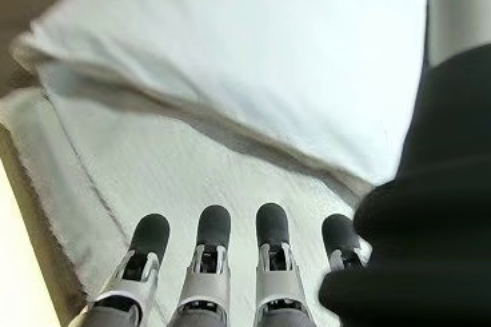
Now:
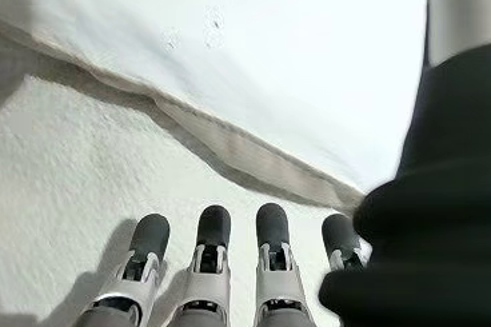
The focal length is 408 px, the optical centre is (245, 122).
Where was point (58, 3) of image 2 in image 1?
[259, 97]
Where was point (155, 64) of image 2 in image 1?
[329, 143]
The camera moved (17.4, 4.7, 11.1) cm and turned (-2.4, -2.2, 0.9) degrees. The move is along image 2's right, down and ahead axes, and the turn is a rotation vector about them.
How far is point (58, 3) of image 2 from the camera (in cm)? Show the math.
Match in image 1: (259, 97)
Lens distortion: small
Corrected for the turn = (259, 97) rotated by (2.4, 2.2, -0.9) degrees = (274, 79)
Shift in x = 274 - 58 = 216 px
Pixels from centre = 274 - 245 = 29 px
Depth = (focal length * move right - pixels from centre * move ahead) / shift = (408 * 17.4 - 29 * 11.1) / 216 = (7099.2 - 321.9) / 216 = 6777.3 / 216 = 31.4 cm
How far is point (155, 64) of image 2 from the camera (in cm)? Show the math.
Match in image 1: (329, 143)
Lens distortion: small
Corrected for the turn = (329, 143) rotated by (2.4, 2.2, -0.9) degrees = (346, 125)
Shift in x = 346 - 155 = 191 px
Pixels from centre = 346 - 245 = 101 px
Depth = (focal length * move right - pixels from centre * move ahead) / shift = (408 * 17.4 - 101 * 11.1) / 191 = (7099.2 - 1121.1) / 191 = 5978.1 / 191 = 31.3 cm
